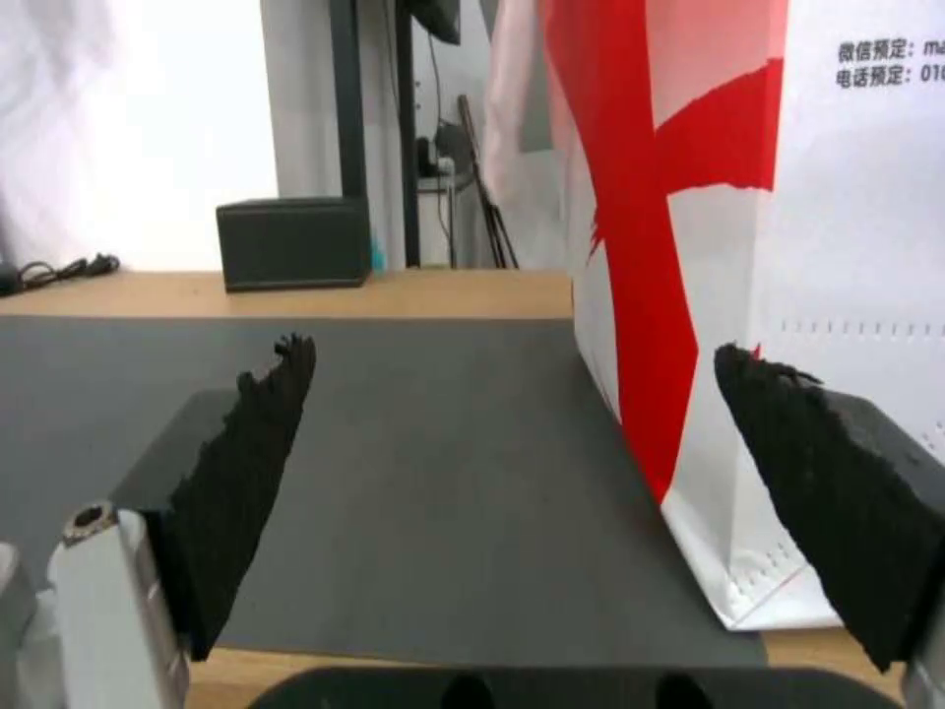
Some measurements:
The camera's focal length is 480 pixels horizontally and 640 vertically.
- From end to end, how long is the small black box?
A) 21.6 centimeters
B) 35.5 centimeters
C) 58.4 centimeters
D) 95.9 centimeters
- A) 21.6 centimeters
